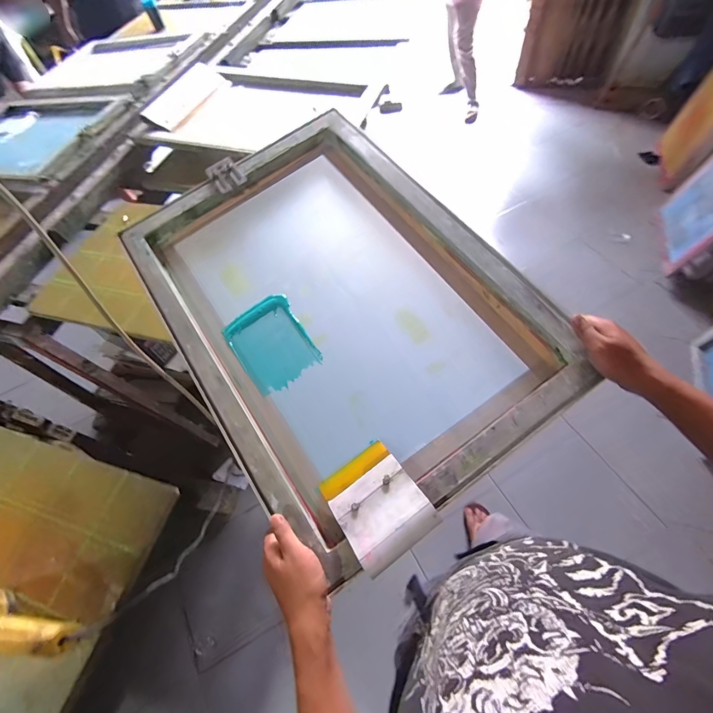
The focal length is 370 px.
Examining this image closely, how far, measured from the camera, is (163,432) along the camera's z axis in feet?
4.85

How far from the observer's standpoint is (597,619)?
25.7 cm

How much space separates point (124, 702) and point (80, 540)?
1.05 metres

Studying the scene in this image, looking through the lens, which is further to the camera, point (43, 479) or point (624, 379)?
point (43, 479)

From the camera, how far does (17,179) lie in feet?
3.40

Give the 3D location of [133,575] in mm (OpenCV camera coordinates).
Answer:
(-332, 327, 546)

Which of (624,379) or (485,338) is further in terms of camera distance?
(485,338)

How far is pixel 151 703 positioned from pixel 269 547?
1275 mm

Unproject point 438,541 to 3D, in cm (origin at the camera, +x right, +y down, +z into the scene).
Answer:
(30.0, 67.7, 133.6)

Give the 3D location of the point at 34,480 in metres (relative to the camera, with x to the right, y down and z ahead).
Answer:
(-0.567, 0.218, 0.645)

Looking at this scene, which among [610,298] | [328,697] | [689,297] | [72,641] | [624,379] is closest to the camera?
[328,697]

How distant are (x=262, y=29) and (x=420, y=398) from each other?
1816 mm

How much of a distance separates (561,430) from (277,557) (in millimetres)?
1434

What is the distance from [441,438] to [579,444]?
4.111 ft

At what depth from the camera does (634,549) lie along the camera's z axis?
1317 mm

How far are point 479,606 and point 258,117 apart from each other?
139.7 cm

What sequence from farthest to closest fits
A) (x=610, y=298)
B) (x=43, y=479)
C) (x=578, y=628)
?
(x=610, y=298) > (x=43, y=479) > (x=578, y=628)

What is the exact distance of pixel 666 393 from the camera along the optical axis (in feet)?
1.36

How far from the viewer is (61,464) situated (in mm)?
640

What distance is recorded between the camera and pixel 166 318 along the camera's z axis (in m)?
0.58

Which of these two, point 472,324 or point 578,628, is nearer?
point 578,628

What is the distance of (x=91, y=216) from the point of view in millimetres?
1055

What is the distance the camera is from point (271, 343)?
570 millimetres
